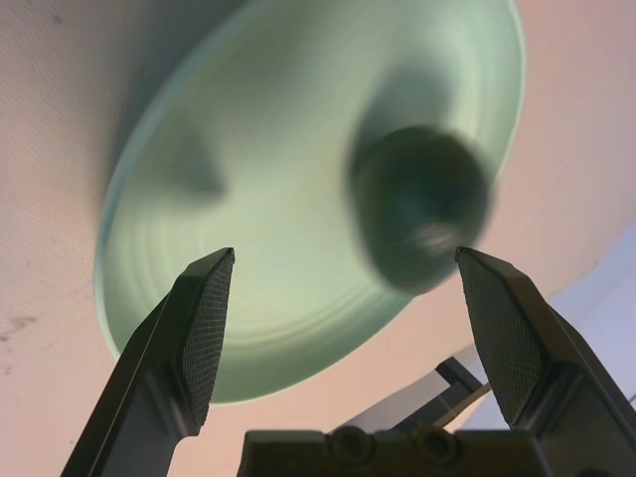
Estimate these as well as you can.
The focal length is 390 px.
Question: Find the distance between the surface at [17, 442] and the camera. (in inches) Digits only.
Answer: 5.7

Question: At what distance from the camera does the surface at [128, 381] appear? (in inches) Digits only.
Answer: 3.1

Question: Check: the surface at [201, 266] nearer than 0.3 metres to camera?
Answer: yes

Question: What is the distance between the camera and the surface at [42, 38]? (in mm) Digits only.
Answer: 81

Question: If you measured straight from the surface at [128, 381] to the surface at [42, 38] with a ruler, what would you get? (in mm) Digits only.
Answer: 73

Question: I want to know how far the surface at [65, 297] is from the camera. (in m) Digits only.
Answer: 0.121

